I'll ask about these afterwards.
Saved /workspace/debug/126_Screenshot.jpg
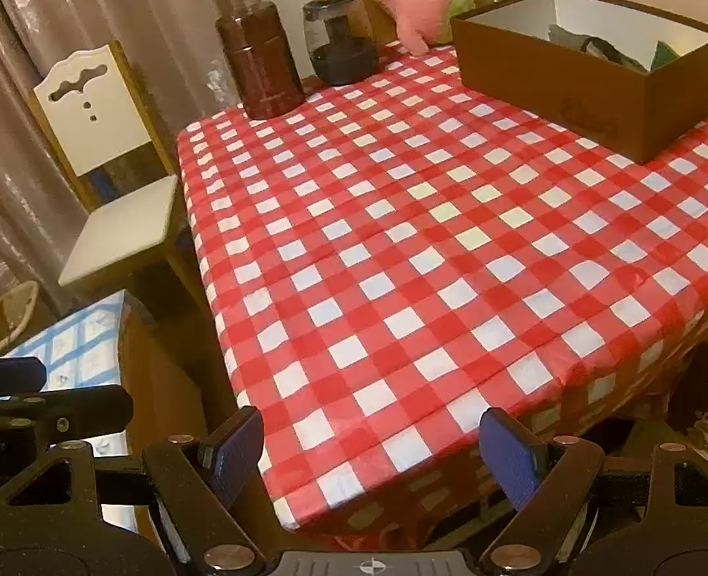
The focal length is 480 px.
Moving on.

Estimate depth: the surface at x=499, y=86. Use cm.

Close to 63.3 centimetres.

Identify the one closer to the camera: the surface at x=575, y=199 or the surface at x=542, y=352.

It looks like the surface at x=542, y=352 is nearer.

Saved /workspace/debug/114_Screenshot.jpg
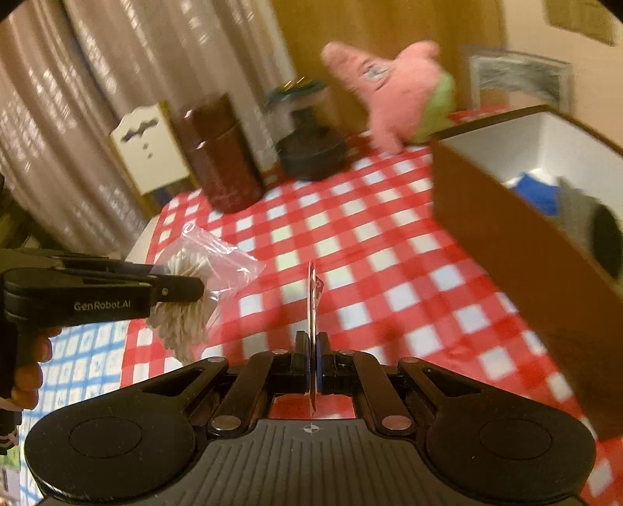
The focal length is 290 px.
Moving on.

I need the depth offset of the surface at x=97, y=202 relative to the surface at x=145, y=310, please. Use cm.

It's 121.4 centimetres deeper.

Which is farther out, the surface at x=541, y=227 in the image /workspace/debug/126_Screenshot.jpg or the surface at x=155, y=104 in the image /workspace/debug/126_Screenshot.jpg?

The farther one is the surface at x=155, y=104 in the image /workspace/debug/126_Screenshot.jpg.

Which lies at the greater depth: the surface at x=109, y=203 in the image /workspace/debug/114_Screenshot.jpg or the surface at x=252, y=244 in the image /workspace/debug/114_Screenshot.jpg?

The surface at x=109, y=203 in the image /workspace/debug/114_Screenshot.jpg is the farther one.

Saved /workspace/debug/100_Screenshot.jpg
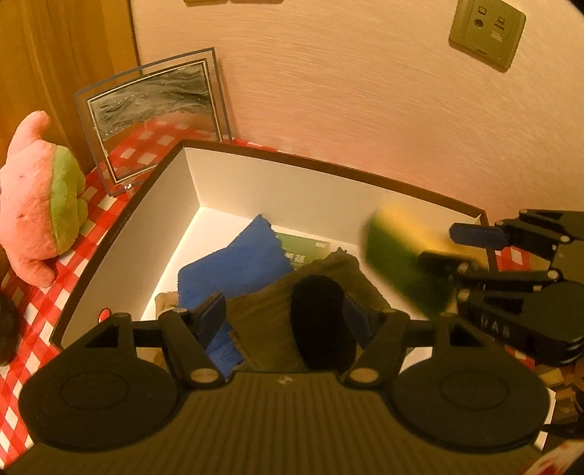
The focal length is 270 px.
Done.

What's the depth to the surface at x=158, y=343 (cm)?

The camera is 8.7 centimetres from the surface at x=158, y=343.

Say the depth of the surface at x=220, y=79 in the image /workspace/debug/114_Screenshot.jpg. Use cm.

It's roughly 106.7 centimetres from the lens.

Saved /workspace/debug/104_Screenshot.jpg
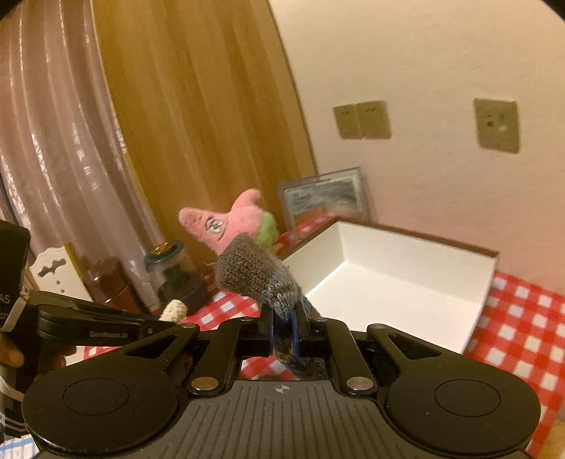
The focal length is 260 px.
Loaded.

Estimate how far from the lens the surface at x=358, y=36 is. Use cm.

Around 42.7 centimetres.

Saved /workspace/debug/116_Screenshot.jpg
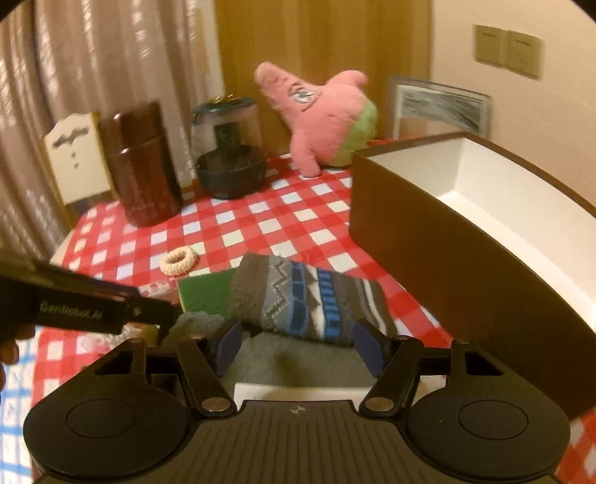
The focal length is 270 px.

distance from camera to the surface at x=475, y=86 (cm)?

About 42.4 centimetres from the camera.

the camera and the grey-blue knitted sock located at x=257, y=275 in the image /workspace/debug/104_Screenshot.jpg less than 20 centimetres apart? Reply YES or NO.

YES

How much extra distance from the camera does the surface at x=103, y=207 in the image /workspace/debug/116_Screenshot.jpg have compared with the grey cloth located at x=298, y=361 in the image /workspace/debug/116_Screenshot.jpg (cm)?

Approximately 27.0 centimetres.

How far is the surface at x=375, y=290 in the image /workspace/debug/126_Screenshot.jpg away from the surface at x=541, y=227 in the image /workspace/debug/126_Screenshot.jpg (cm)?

Roughly 17.6 centimetres.

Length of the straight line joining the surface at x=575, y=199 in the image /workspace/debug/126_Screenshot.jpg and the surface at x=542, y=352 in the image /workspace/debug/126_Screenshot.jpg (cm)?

About 20.3 centimetres, straight-line.

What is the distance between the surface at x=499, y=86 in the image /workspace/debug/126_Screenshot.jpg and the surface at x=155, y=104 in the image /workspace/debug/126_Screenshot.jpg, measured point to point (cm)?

I get 131.5 centimetres.

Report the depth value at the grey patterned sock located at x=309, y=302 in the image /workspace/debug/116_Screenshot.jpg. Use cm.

Maybe 21.8 centimetres.

